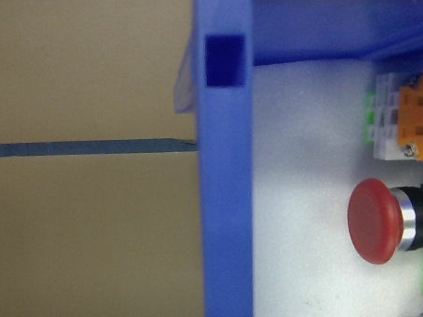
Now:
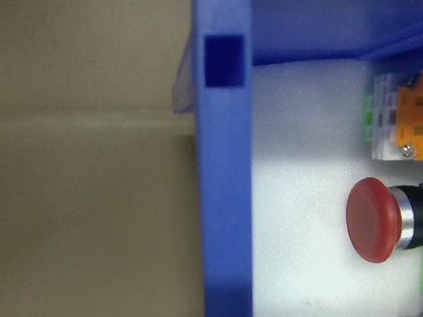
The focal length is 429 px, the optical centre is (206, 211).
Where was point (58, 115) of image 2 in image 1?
out of view
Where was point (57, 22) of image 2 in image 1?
out of view
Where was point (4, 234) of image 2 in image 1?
out of view
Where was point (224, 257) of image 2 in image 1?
moved
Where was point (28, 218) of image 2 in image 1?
out of view
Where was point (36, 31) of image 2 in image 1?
out of view
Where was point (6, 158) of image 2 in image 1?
out of view
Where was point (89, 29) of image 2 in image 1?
out of view
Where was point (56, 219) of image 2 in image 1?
out of view
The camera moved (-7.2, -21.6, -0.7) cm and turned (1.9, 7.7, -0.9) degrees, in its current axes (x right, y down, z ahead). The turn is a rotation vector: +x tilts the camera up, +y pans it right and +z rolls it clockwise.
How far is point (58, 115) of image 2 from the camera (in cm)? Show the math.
Same point in image 1: out of view, so can't triangulate
Depth ≈ 26.2 cm
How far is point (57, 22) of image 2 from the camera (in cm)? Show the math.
Same point in image 1: out of view, so can't triangulate
Depth ≈ 25.4 cm
